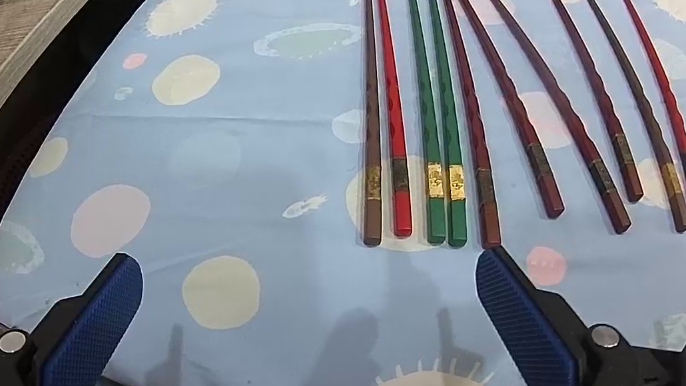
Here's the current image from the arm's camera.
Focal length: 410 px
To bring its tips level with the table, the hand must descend 1.7 inches.
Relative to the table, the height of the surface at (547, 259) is 0.0 inches.
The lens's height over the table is 6.4 inches.
